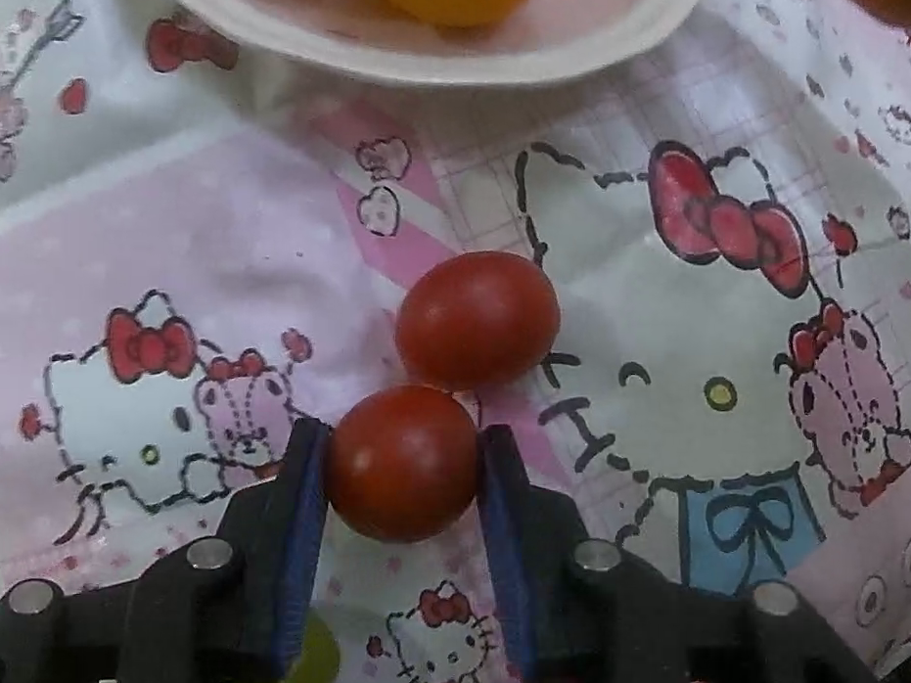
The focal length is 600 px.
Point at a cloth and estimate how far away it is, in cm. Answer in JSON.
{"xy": [34, 254], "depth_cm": 13.7}
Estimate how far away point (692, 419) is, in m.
0.142
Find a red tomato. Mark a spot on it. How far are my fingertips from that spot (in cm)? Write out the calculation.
Where the fingertips would meet: pixel (399, 446), depth ≈ 13.1 cm
Red tomato: pixel (404, 453), depth ≈ 10.7 cm
Forward = object depth − fingertip depth = 10.7 − 13.1 = -2.4 cm
Right of the fingertips ≈ 0.1 cm
Down from the fingertips ≈ -0.5 cm
Total distance = √(forward² + right² + down²) = √((-2.4)² + 0.1² + (-0.5)²) = 2.5 cm
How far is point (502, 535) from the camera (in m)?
0.089
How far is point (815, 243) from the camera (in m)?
0.152
